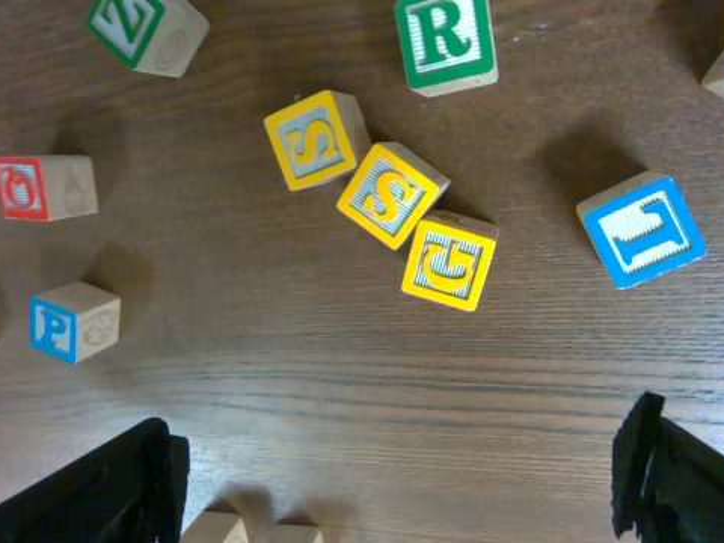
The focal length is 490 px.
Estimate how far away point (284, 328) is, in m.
0.25
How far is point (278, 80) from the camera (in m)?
0.22
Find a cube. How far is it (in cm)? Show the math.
Position in the image: (315, 128)
Opposite edges: (306, 100), (334, 178)
Size in the image = sqrt((334 - 306)^2 + (178 - 100)^2) = 83 px
Physical size: about 3.1 cm
Depth = focal length * physical size / size in the image = 490 * 3.1 / 83 = 18.3 cm
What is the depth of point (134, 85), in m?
0.24
